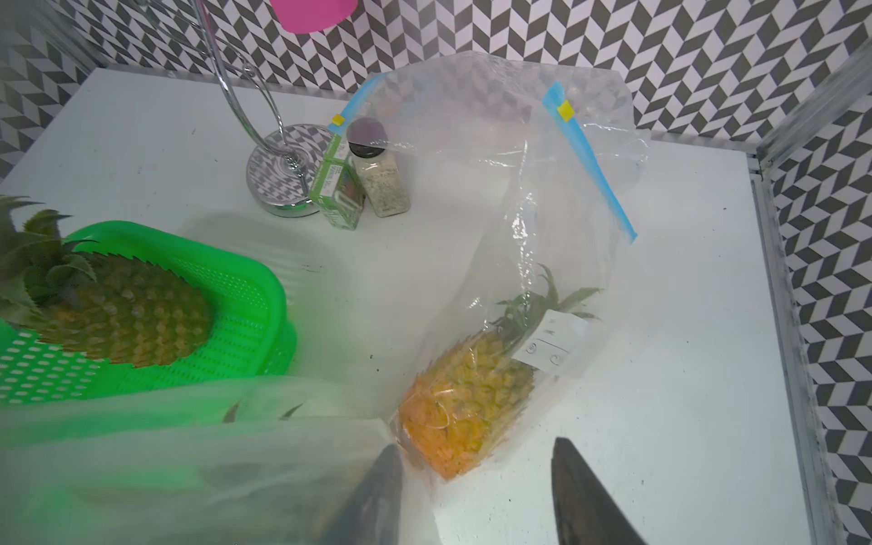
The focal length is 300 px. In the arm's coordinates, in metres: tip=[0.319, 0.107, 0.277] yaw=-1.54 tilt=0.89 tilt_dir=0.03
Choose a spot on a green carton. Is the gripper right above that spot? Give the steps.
Green carton: pixel (339, 193)
Spot straight below the gripper: (458, 440)
Gap right in the image: about -0.146 m
Gap up in the image: about 0.253 m
Image right, in the arm's axes = (cos(yaw), sin(yaw)) = (cos(-1.54), sin(-1.54)) = (0.031, -1.000)
Image up, in the arm's axes = (-sin(yaw), cos(yaw)) = (1.000, 0.031)
Move = gap right * image right + gap up * image up = -0.146 * (0.031, -1.000) + 0.253 * (1.000, 0.031) = (0.248, 0.154) m
New position = tip + move = (0.319, 0.107) + (0.248, 0.154) = (0.567, 0.261) m
Length of the move = sqrt(0.248^2 + 0.154^2) = 0.292 m
Lined up (within 0.02 m)? 0.292 >= 0.02, so no
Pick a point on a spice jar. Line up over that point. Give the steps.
Spice jar: pixel (383, 179)
Spot straight below the gripper: (458, 440)
Gap right in the image: about -0.092 m
Gap up in the image: about 0.266 m
Image right, in the arm's axes = (cos(yaw), sin(yaw)) = (cos(-1.54), sin(-1.54)) = (0.031, -1.000)
Image up, in the arm's axes = (-sin(yaw), cos(yaw)) = (1.000, 0.031)
Move = gap right * image right + gap up * image up = -0.092 * (0.031, -1.000) + 0.266 * (1.000, 0.031) = (0.263, 0.100) m
New position = tip + move = (0.319, 0.107) + (0.263, 0.100) = (0.582, 0.207) m
Length of the move = sqrt(0.263^2 + 0.100^2) = 0.281 m
Lined up before the move (within 0.02 m)? 0.281 >= 0.02, so no
